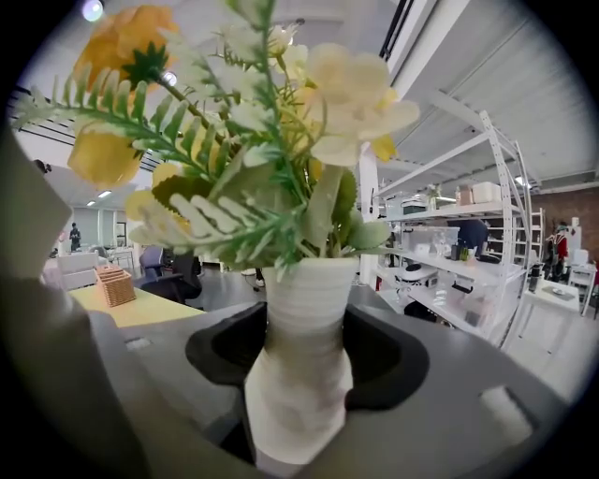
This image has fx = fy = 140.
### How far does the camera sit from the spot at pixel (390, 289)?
About 2.21 m

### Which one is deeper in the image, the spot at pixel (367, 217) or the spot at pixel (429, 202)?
The spot at pixel (367, 217)

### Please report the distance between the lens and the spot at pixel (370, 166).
About 2.27 m

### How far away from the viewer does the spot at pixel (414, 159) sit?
About 2.52 m

